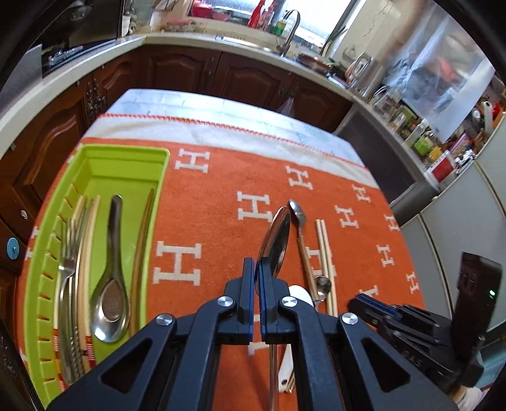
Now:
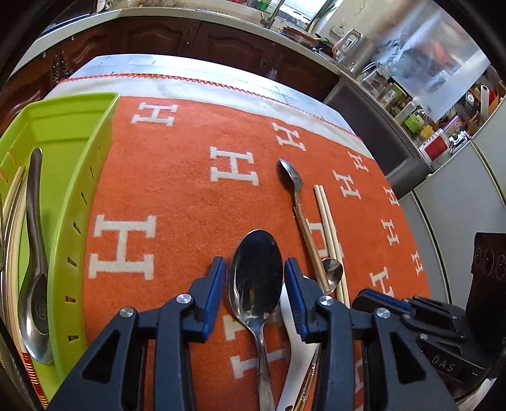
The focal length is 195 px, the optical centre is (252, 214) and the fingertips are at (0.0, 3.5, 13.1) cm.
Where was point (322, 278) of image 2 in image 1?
[314, 290]
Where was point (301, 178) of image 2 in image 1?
[306, 214]
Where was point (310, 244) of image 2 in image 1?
[307, 266]
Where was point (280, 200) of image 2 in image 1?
[288, 233]
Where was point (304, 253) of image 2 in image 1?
[303, 272]
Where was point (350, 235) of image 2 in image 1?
[344, 259]
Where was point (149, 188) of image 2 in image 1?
[194, 223]
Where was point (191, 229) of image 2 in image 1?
[225, 254]
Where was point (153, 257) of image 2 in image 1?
[200, 271]
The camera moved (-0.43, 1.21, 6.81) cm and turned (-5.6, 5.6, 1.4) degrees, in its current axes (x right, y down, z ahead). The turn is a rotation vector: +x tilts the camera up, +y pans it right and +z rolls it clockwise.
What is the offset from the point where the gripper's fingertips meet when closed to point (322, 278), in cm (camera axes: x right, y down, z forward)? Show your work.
Same point in image 1: (314, 290)
Lens distortion: too large to triangulate
Estimated depth ≈ 14.5 cm
Right of the camera ≈ 5.7 cm
Down from the camera ≈ 5.1 cm
Offset = (right, down, depth) − fingertips = (5.7, 5.1, 14.5) − (0.0, 3.5, 13.1) = (5.7, 1.6, 1.4) cm
Would closing now pinch that exact spot? no
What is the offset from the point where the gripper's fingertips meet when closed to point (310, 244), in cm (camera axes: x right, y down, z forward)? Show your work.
Same point in image 1: (307, 266)
Lens distortion: too large to triangulate
Estimated depth ≈ 16.2 cm
Right of the camera ≈ 5.0 cm
Down from the camera ≈ 2.6 cm
Offset = (right, down, depth) − fingertips = (5.0, 2.6, 16.2) − (0.0, 3.5, 13.1) = (5.0, -0.9, 3.1) cm
Would closing now pinch that exact spot? no
